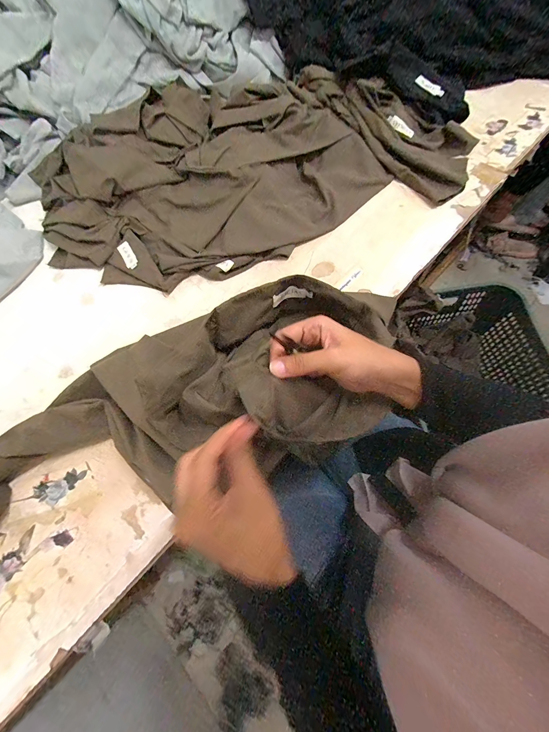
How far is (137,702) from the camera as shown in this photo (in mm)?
633

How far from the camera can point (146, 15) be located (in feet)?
1.805

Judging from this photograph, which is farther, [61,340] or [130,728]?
[130,728]

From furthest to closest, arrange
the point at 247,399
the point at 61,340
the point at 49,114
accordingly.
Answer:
1. the point at 49,114
2. the point at 61,340
3. the point at 247,399

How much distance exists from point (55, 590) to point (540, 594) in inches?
16.42

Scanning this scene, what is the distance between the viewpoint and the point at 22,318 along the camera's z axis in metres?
0.472

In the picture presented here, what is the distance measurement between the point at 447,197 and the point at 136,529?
675 mm

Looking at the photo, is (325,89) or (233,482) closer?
(233,482)

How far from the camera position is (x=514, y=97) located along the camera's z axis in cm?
60.4

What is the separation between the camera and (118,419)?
0.333m

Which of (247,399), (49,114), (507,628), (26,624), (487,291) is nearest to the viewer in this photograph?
(507,628)

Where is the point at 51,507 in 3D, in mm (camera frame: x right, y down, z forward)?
(-259, 163, 343)

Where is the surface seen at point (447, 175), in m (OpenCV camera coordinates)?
(0.305, -0.336, 0.520)

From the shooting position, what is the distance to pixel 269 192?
49.2 centimetres

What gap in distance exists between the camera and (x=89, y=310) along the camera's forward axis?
1.530 ft

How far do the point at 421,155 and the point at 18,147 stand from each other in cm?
76.7

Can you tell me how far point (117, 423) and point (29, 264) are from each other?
37.0 centimetres

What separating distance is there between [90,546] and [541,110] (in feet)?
3.512

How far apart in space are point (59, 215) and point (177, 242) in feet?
0.752

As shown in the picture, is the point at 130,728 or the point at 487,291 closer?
the point at 130,728

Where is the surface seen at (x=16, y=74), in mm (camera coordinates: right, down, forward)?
(-482, -544, 549)

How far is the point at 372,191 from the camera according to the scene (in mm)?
537

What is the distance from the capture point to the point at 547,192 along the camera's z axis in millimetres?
1216
